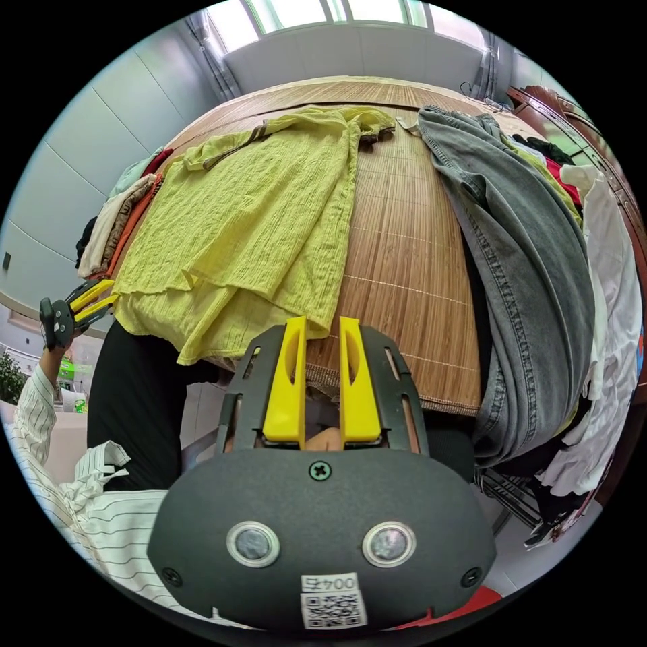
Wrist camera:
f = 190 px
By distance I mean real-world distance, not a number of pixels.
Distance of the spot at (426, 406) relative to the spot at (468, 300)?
approx. 12.5cm

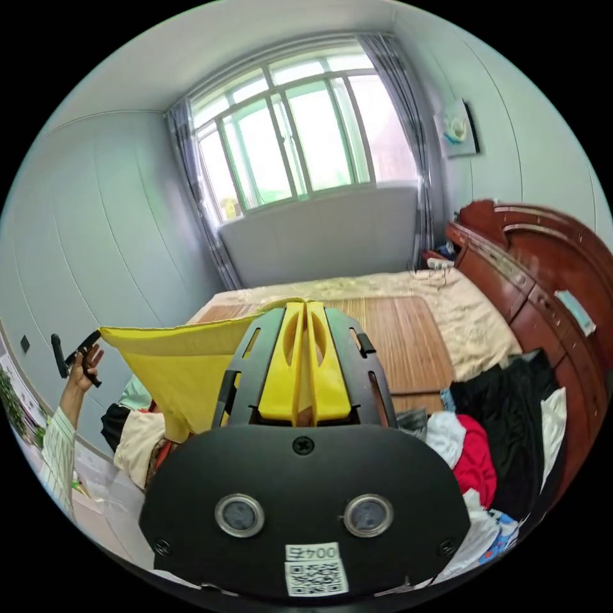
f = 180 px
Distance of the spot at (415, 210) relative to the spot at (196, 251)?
approx. 276.5cm

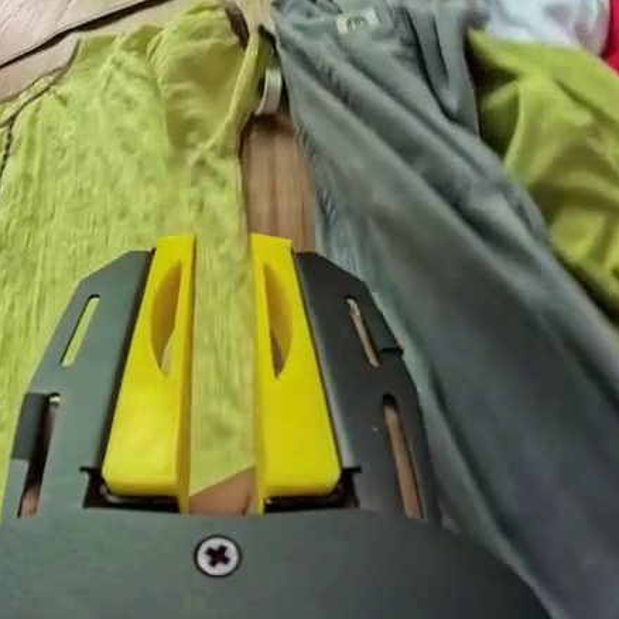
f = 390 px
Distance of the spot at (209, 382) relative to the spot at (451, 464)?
approx. 17.6cm

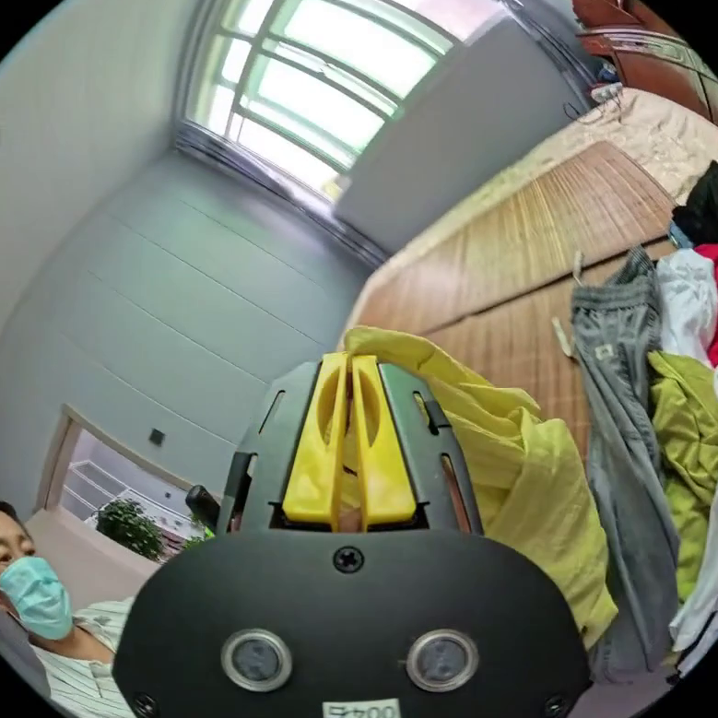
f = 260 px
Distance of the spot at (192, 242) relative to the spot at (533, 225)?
approx. 271.1cm

